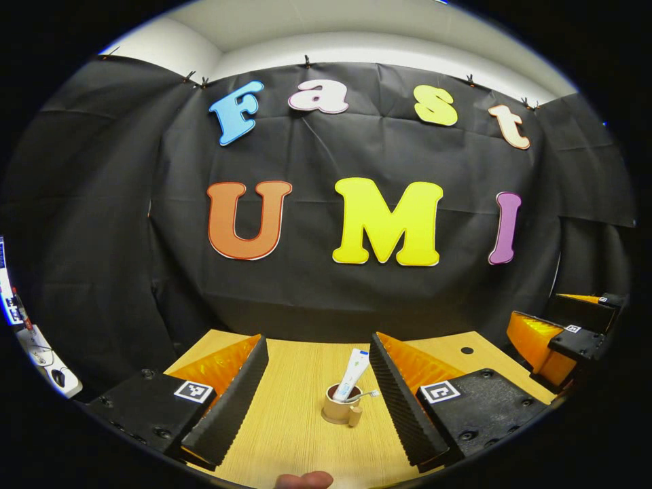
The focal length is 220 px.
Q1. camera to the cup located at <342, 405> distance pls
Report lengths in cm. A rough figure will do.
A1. 31 centimeters

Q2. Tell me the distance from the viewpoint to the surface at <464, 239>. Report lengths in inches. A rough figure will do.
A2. 25 inches

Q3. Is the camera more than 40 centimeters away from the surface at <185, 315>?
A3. yes

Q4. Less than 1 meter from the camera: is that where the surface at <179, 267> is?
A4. yes

